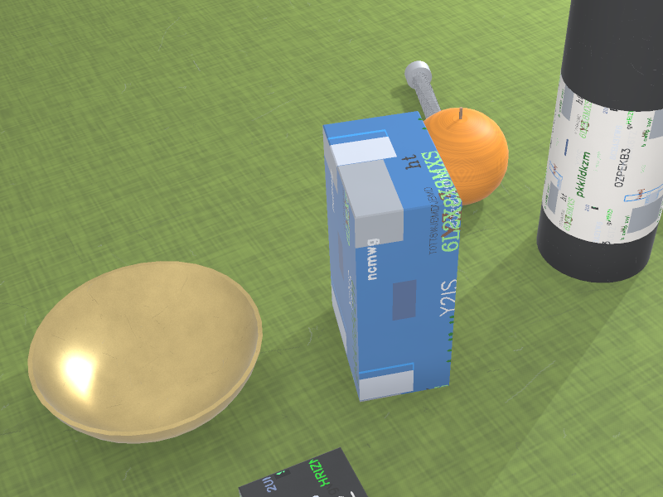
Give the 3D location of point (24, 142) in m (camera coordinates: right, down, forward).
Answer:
(-0.288, -0.099, 0.875)

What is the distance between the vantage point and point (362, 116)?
2.906 ft

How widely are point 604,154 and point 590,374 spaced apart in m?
0.151

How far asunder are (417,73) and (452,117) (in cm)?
17.0

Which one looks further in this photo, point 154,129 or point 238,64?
point 238,64

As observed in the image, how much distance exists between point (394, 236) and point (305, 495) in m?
0.157

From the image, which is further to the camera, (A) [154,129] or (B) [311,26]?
(B) [311,26]

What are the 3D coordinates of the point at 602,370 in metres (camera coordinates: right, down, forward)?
(0.187, 0.085, 0.644)

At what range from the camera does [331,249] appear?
0.652 m

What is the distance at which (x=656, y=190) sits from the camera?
658mm

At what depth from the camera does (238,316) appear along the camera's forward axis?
0.654 meters

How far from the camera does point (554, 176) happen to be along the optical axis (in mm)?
678

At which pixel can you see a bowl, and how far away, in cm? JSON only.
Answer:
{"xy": [146, 351], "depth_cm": 66.8}

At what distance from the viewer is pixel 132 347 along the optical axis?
67.1 centimetres

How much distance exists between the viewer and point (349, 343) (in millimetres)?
636

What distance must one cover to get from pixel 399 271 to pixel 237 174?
30.7 cm

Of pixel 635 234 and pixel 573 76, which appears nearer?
pixel 573 76

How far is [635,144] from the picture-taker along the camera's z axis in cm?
62.1
